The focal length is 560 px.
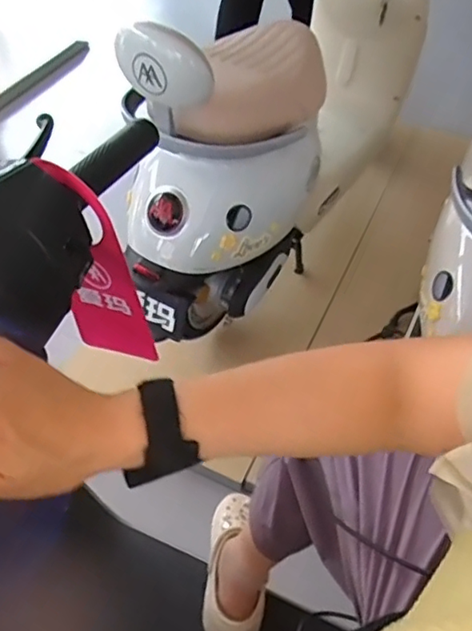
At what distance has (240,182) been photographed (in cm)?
123.8

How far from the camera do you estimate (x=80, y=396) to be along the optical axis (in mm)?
371

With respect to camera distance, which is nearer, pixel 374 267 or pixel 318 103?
pixel 318 103

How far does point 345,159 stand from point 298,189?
45.6 cm

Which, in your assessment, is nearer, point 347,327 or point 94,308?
point 94,308

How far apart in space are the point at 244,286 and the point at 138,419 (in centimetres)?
117.3

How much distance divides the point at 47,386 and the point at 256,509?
0.509 metres

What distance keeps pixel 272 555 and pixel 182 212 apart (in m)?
0.706

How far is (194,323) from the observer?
1521 mm

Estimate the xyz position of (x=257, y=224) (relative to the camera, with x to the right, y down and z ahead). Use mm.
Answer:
(54, -230, 1425)

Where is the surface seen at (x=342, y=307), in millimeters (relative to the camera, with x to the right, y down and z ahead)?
(348, -25, 1836)

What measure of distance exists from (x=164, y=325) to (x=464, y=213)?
683mm

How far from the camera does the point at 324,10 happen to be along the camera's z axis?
177.5cm

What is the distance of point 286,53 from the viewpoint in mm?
1200

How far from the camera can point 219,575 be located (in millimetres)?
866

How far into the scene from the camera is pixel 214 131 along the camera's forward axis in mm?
1244

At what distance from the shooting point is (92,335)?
2.068 feet

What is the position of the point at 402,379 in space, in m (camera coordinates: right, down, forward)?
(0.105, 0.040, 0.357)

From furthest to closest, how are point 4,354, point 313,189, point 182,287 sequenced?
point 313,189 → point 182,287 → point 4,354

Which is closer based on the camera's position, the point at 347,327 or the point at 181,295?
the point at 181,295

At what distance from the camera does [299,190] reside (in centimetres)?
136.5

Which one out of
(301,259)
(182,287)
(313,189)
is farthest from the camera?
(301,259)

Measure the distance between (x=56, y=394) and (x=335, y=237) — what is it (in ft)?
4.981
